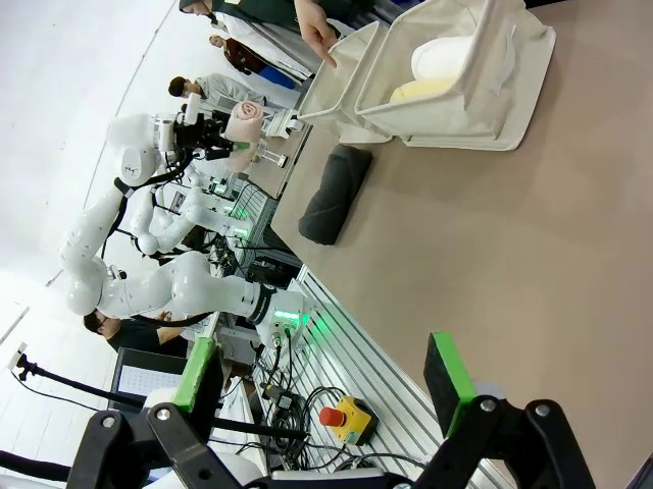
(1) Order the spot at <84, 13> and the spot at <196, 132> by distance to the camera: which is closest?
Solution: The spot at <196, 132>.
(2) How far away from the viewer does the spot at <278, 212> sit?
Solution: 1.216 m.
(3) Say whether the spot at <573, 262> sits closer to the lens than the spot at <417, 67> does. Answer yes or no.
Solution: Yes.
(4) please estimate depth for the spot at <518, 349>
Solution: 0.334 m.
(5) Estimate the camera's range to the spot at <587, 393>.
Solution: 0.250 m.
